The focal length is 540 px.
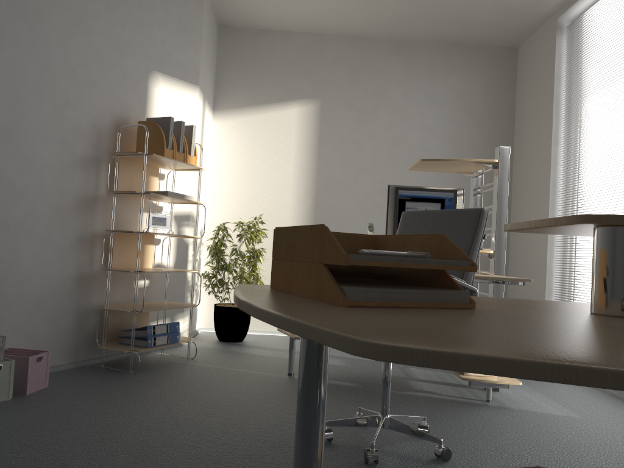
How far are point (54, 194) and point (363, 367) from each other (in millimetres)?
2374

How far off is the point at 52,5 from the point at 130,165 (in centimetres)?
106

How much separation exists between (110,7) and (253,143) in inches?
77.1

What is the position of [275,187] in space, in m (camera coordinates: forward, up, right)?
(5.29, 0.46, -0.35)

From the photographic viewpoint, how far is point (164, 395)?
290 centimetres

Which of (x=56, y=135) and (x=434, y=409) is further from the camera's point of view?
(x=56, y=135)

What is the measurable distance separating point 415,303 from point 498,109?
5105 millimetres

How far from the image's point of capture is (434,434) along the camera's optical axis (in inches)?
98.7

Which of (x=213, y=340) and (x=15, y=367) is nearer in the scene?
(x=15, y=367)

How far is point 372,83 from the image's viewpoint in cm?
536

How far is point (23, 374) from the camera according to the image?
276 centimetres

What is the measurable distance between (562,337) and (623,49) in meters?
3.99

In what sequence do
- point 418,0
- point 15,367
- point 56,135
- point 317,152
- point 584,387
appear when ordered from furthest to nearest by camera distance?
point 317,152
point 418,0
point 584,387
point 56,135
point 15,367

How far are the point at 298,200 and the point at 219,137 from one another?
100 cm

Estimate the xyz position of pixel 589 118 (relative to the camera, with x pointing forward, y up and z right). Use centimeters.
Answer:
(417, 89, 214)

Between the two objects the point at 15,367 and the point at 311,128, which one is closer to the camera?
the point at 15,367

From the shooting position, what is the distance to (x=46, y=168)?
10.5 feet

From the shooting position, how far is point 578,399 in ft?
10.9

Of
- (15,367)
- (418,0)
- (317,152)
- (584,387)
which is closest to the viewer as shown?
(15,367)

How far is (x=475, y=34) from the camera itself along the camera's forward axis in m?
5.17

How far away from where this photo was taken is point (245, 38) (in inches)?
210

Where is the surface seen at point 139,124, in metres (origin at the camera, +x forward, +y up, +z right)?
(3.68, 0.75, -1.18)

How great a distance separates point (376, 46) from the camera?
5.38m
